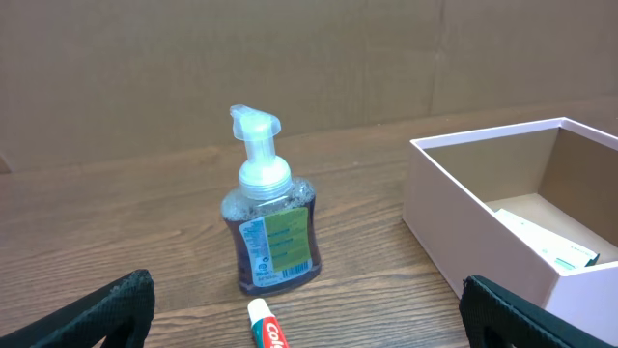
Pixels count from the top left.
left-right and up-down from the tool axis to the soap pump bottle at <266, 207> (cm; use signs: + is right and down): [-3.4, 6.2]
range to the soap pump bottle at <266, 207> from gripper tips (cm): 16.0
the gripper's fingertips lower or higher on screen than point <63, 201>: lower
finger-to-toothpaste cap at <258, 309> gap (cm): 19.1
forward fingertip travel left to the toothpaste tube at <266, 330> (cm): 9.5
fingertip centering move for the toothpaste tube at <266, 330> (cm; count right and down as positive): [-3.3, 14.4]
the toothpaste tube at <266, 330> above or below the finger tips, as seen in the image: below
